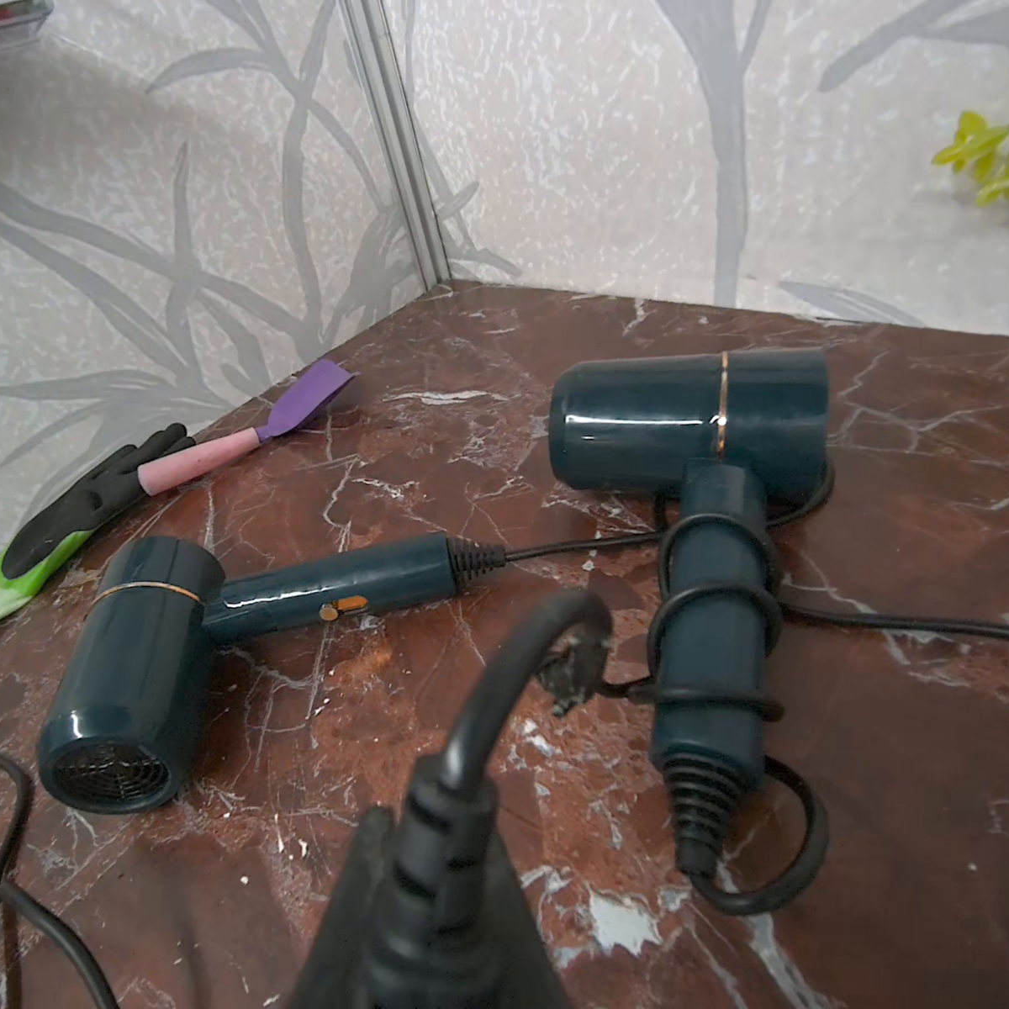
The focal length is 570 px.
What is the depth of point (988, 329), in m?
0.342
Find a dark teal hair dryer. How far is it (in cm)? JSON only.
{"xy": [705, 429], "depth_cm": 25.8}
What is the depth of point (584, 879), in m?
0.189
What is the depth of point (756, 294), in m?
0.451
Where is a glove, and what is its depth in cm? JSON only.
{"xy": [106, 492], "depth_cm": 50.1}
